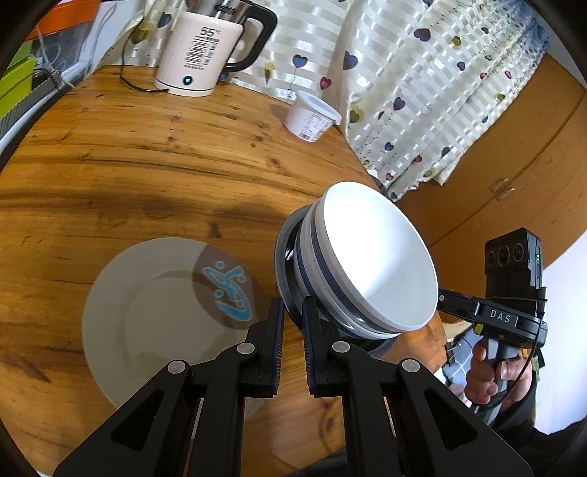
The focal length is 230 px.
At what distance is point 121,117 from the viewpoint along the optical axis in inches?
9.09

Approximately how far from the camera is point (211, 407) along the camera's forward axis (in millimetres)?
49

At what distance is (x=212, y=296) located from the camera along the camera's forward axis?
16.7 cm

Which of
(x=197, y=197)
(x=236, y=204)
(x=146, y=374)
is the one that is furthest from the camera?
(x=236, y=204)

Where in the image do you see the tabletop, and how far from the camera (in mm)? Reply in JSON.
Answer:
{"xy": [147, 165], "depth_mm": 221}

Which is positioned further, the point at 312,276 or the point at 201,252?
the point at 201,252

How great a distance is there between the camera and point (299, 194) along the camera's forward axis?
13.53 inches

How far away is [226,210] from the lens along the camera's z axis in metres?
0.252

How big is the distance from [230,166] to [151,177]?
4.52 inches

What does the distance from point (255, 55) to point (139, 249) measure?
476 millimetres

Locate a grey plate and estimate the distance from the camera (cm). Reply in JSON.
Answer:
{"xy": [154, 316], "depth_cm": 13.7}

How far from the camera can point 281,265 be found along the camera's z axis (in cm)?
13.6

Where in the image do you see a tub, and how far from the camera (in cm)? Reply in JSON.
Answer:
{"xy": [312, 117], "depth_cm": 41.6}

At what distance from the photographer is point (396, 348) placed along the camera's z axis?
10.84 inches

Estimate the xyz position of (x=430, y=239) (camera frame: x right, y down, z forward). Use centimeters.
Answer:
(69.0, -3.5, 96.9)

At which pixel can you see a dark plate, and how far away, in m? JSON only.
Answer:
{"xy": [283, 264], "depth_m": 0.136}

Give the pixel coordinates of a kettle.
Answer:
[200,51]

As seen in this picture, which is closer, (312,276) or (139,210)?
(312,276)

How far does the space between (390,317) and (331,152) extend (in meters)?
0.492

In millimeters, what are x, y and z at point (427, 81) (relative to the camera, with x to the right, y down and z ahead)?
(547, -662, 599)

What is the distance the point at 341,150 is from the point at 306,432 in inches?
24.19

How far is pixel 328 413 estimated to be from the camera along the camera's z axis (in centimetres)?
18.0
